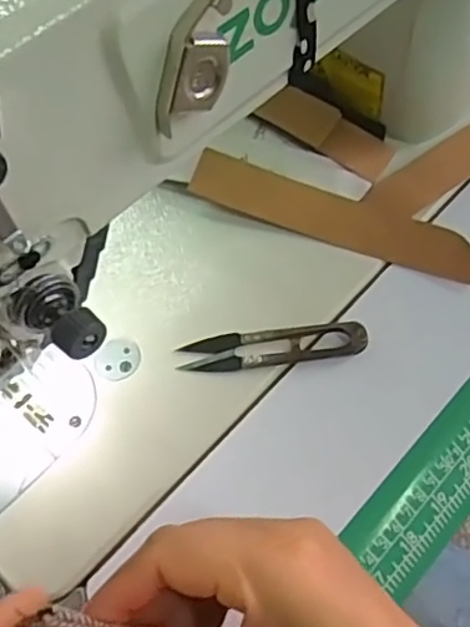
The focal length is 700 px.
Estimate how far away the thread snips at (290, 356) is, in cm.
37.9
